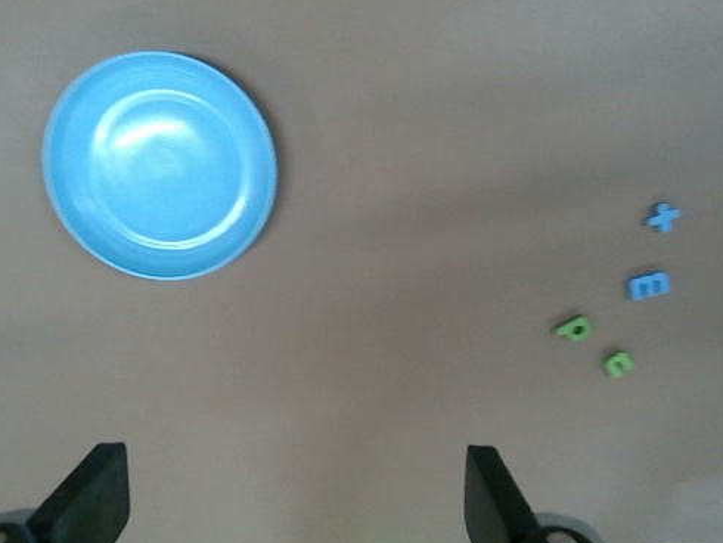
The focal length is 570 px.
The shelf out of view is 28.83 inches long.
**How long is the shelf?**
The shelf is 28.83 inches long.

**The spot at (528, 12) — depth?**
50.5 centimetres

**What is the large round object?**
It is a blue plate.

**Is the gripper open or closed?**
The gripper is open, with its two fingers spread wide apart.

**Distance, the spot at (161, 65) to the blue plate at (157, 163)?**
8.5 centimetres

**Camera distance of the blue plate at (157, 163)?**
50.6 centimetres

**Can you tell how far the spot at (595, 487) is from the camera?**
67.0 centimetres

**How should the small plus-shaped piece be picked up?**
Close the fingertips gently on opposite sides of it, keeping them low to the surface.

